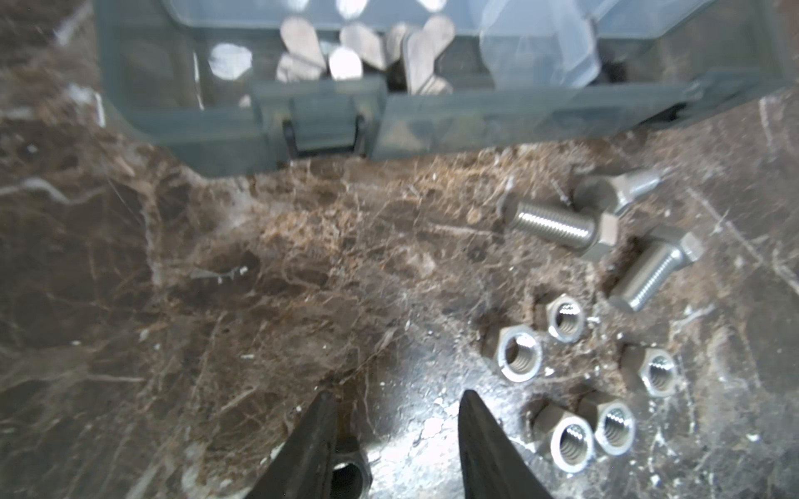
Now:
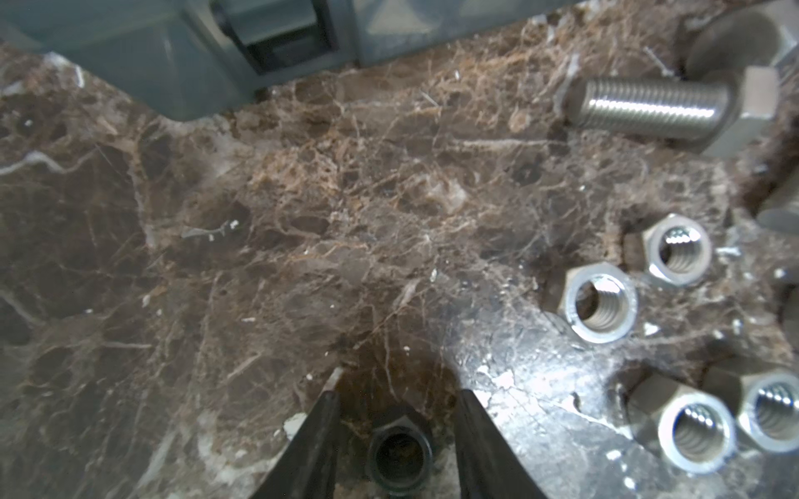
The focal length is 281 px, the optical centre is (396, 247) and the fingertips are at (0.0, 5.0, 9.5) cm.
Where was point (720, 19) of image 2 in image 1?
[591, 176]
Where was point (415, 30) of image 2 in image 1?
[411, 145]
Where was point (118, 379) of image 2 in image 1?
[101, 413]
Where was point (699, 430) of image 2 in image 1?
[574, 443]
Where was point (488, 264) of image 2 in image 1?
[447, 319]
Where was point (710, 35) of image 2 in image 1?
[586, 184]
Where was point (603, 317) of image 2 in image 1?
[520, 362]
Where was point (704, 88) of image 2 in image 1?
[582, 218]
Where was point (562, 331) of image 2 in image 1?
[494, 372]
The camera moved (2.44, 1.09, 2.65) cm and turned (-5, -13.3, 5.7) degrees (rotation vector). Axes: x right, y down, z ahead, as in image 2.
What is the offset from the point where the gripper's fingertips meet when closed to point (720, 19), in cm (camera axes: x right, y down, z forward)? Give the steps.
Match in image 1: (591, 176)
Lens distortion: small, but non-square pixels can throw off triangulation
Depth ≈ 9.2 cm
Right of the camera ≈ 10.7 cm
Down from the camera ≈ -7.0 cm
Offset = (right, down, depth) − fingertips = (10.7, -7.0, 9.2) − (0.0, 5.0, 9.5) = (10.7, -12.0, -0.3) cm
Between the fingers? no
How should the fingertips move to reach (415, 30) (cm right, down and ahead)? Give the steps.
Match in image 1: (411, 145)
Lens distortion: small
With the camera's turn undone = (411, 145) rotated by (5, 13.3, -5.7) degrees = (468, 107)
Shift in y = 107 − 30 = 77 px
Pixels from centre = 107 − 247 = -140 px
Depth = (focal length × move down − pixels from centre × move ahead) / shift = (281 × 1.09 − (-140) × 2.65) / 77 = (306.29 − (-371)) / 77 = 677.29 / 77 = 8.8 cm
Right of the camera ≈ 0.6 cm
Down from the camera ≈ -6.4 cm
Offset = (right, down, depth) − fingertips = (0.6, -6.4, 8.8) − (0.0, 5.0, 9.5) = (0.6, -11.4, -0.7) cm
Between the fingers? no
